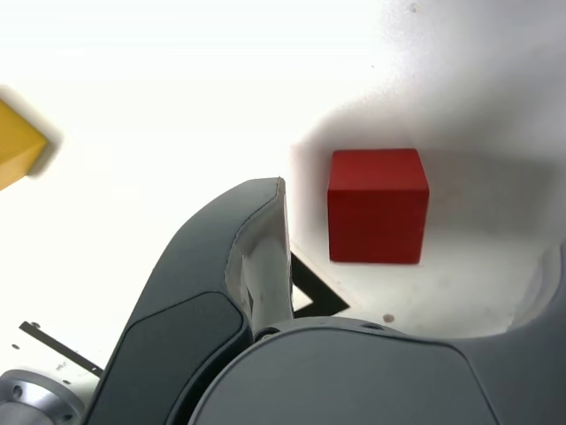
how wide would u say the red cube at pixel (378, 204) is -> roughly 4.0 cm
